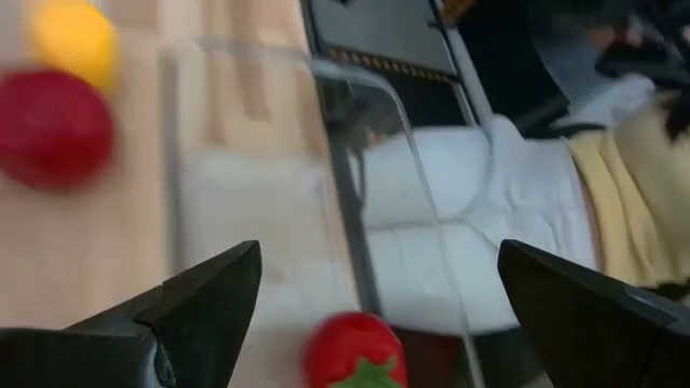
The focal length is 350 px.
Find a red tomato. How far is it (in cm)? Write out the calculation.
Pixel: (56, 120)
Endpoints: (57, 70), (57, 188)
Size in the image = 188 − 70 = 118 px
Physical size ≈ 6.5 cm
Depth = focal length × physical size ÷ size in the image = 350 × 6.5 ÷ 118 = 19.3 cm
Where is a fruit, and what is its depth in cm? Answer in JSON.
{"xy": [72, 37], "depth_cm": 21.1}
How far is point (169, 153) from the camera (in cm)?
25.8
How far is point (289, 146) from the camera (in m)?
0.314
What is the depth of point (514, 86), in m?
2.107
